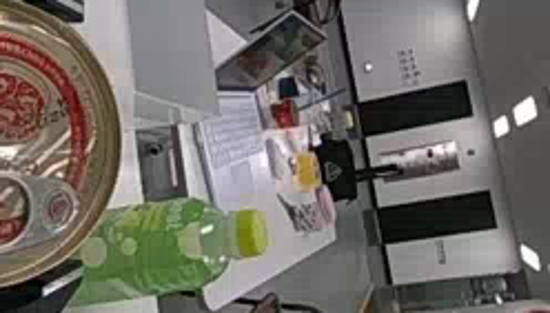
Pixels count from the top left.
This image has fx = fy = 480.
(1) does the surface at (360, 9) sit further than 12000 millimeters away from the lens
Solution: No.
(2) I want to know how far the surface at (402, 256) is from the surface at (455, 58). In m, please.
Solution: About 3.118 meters, straight-line.
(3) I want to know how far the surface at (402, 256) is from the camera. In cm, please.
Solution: It's 742.5 centimeters away.
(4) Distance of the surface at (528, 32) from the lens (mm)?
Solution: About 5021 millimeters from the camera.
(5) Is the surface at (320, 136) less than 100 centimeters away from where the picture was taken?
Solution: No.
